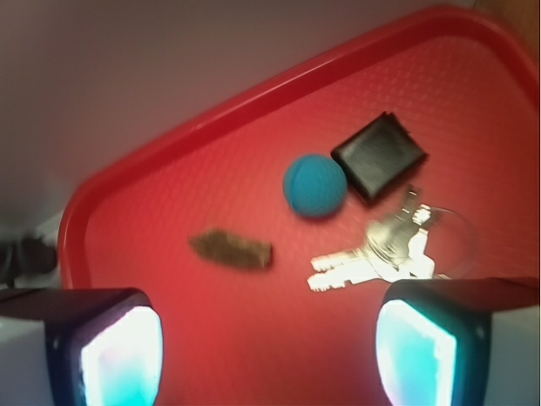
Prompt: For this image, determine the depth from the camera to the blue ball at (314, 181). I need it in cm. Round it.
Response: About 17 cm

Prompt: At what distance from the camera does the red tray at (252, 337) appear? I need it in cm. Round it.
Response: About 19 cm

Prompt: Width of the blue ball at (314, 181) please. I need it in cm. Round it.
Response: About 4 cm

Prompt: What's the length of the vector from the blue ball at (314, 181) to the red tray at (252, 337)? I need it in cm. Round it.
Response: About 12 cm

